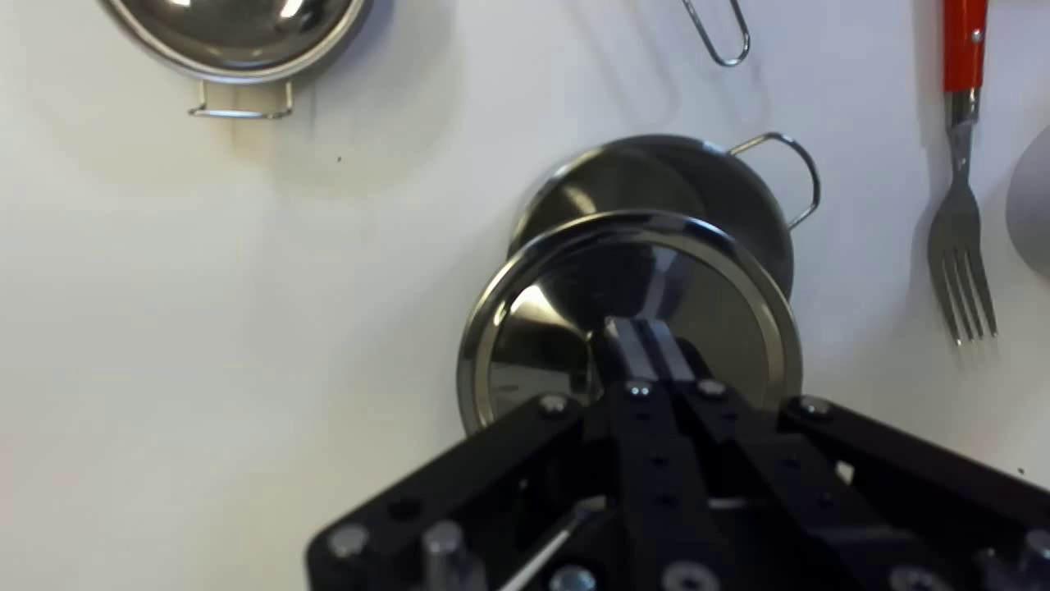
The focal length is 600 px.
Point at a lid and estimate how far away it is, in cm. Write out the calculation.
Position in the image: (625, 263)
Endpoints: (465, 328), (785, 301)
Apparent size = √((785 − 465)² + (328 − 301)²) = 321 px
True size ≈ 9.9 cm
Distance = focal length × true size ÷ apparent size = 600 × 9.9 ÷ 321 = 18.5 cm
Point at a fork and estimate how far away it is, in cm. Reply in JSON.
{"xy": [953, 247], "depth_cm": 26.3}
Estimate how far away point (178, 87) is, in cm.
24.7
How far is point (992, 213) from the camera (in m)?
0.263
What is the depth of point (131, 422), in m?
0.281
